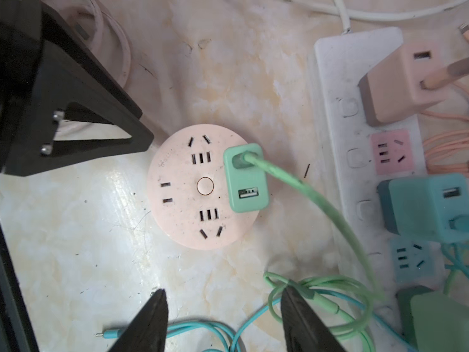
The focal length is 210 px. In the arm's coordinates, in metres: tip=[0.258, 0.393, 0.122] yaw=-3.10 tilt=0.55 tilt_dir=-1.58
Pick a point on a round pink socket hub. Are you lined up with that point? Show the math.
Round pink socket hub: at (188, 194)
Where the gripper would land: (222, 246)
Error right in the picture ≈ -0.030 m
Error up in the picture ≈ 0.046 m
Picture right, in the arm's axes = (cos(yaw), sin(yaw)) = (cos(-3.10), sin(-3.10)) = (-0.999, -0.042)
Picture up, in the arm's axes = (-sin(yaw), cos(yaw)) = (0.042, -0.999)
Move = error right × picture right + error up × picture up = -0.030 × (-0.999, -0.042) + 0.046 × (0.042, -0.999) = (0.032, -0.045) m
Goal = tip + move = (0.258, 0.393) + (0.032, -0.045) = (0.290, 0.348) m
Distance to move = √(0.032² + (-0.045)²) = 0.055 m
Lined up (within 0.02 m)? 0.055 ≥ 0.02, so no
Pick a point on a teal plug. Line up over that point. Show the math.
Teal plug: at (424, 205)
Where the gripper would land: (222, 246)
Error right in the picture ≈ 0.133 m
Error up in the picture ≈ 0.040 m
Picture right, in the arm's axes = (cos(yaw), sin(yaw)) = (cos(-3.10), sin(-3.10)) = (-0.999, -0.042)
Picture up, in the arm's axes = (-sin(yaw), cos(yaw)) = (0.042, -0.999)
Move = error right × picture right + error up × picture up = 0.133 × (-0.999, -0.042) + 0.040 × (0.042, -0.999) = (-0.131, -0.046) m
Goal = tip + move = (0.258, 0.393) + (-0.131, -0.046) = (0.127, 0.347) m
Distance to move = √((-0.131)² + (-0.046)²) = 0.139 m
Lined up to begin with (within 0.02 m)? 0.139 ≥ 0.02, so no
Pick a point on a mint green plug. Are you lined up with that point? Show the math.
Mint green plug: at (450, 329)
Where the gripper would land: (222, 246)
Error right in the picture ≈ 0.147 m
Error up in the picture ≈ -0.035 m
Picture right, in the arm's axes = (cos(yaw), sin(yaw)) = (cos(-3.10), sin(-3.10)) = (-0.999, -0.042)
Picture up, in the arm's axes = (-sin(yaw), cos(yaw)) = (0.042, -0.999)
Move = error right × picture right + error up × picture up = 0.147 × (-0.999, -0.042) + (-0.035) × (0.042, -0.999) = (-0.148, 0.029) m
Goal = tip + move = (0.258, 0.393) + (-0.148, 0.029) = (0.110, 0.422) m
Distance to move = √((-0.148)² + 0.029²) = 0.151 m
Lined up (within 0.02 m)? 0.151 ≥ 0.02, so no
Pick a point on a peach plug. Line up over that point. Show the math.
Peach plug: at (395, 86)
Where the gripper would land: (222, 246)
Error right in the picture ≈ 0.118 m
Error up in the picture ≈ 0.116 m
Picture right, in the arm's axes = (cos(yaw), sin(yaw)) = (cos(-3.10), sin(-3.10)) = (-0.999, -0.042)
Picture up, in the arm's axes = (-sin(yaw), cos(yaw)) = (0.042, -0.999)
Move = error right × picture right + error up × picture up = 0.118 × (-0.999, -0.042) + 0.116 × (0.042, -0.999) = (-0.113, -0.121) m
Goal = tip + move = (0.258, 0.393) + (-0.113, -0.121) = (0.145, 0.272) m
Distance to move = √((-0.113)² + (-0.121)²) = 0.166 m
Lined up to begin with (within 0.02 m)? 0.166 ≥ 0.02, so no
